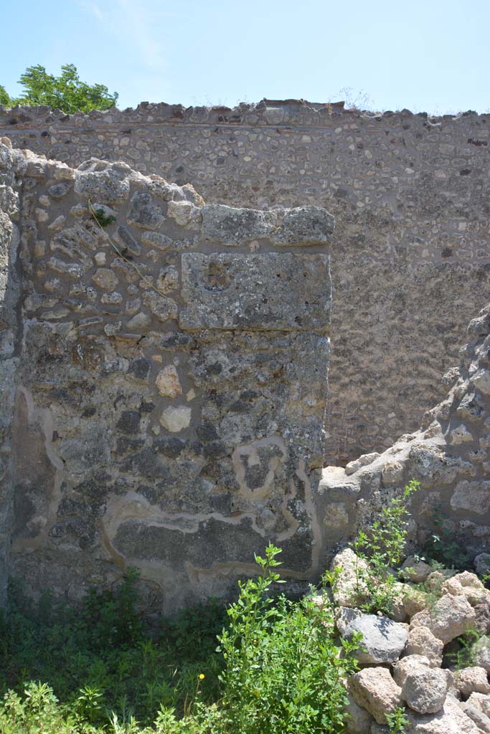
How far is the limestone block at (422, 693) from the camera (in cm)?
218.9
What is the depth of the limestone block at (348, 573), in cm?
285.4
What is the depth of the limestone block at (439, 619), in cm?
257.6
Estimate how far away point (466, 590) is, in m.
2.750
